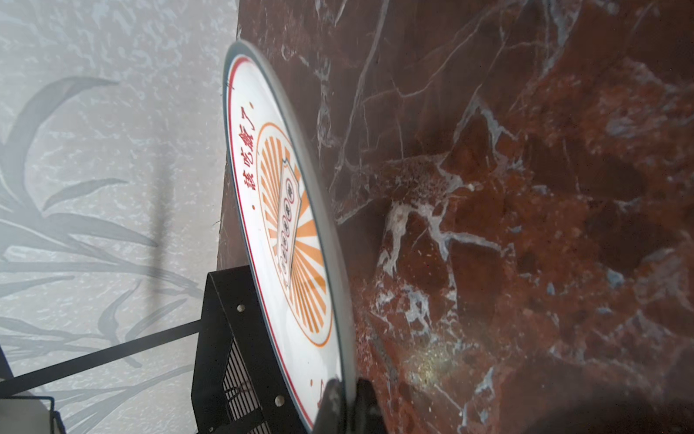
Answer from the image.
Q: Which one is more in the foreground, the white sunburst plate at [295, 241] or the spot at [345, 54]?
A: The white sunburst plate at [295, 241], it seems.
Q: what is distance of the spot at [544, 131] to the camera
(in meters) A rough figure will do.
A: It's 0.14 m away.
Q: How far is the spot at [689, 197] located from the spot at [356, 414] in meters? A rough figure will do.
A: roughly 0.13 m
